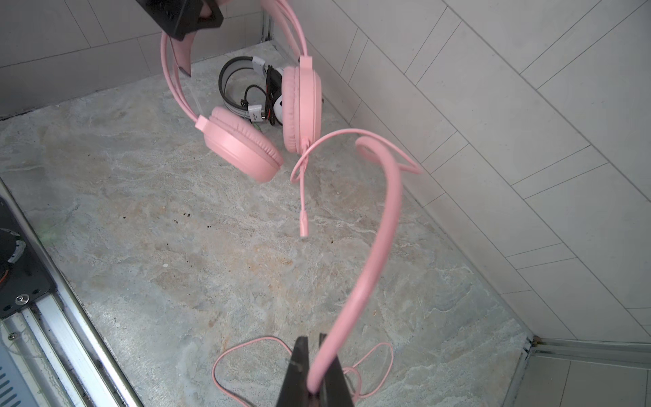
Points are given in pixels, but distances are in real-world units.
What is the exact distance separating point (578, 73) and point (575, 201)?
0.212m

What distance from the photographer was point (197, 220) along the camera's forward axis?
1.587 feet

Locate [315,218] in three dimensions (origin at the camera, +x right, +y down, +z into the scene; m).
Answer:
(0.004, 0.000, 0.559)

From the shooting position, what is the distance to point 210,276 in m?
0.453

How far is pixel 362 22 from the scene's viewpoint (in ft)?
1.797

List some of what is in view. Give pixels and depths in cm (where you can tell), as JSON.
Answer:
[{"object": "pink cable", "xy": [384, 226]}, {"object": "pink headset", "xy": [242, 148], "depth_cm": 25.9}]

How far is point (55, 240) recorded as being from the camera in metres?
0.406

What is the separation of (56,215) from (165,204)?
174mm

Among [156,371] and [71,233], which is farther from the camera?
[71,233]

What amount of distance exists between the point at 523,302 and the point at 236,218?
0.768 meters

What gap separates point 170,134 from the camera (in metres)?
0.534

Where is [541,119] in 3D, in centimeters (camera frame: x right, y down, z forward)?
(40.7, -16.6, 40.8)

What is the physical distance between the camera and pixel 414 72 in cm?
52.1

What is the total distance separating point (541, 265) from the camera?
53.1 centimetres

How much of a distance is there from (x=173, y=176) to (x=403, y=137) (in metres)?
0.580

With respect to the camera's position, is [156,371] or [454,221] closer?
[156,371]

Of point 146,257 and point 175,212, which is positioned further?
point 175,212

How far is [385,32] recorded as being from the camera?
0.520 metres
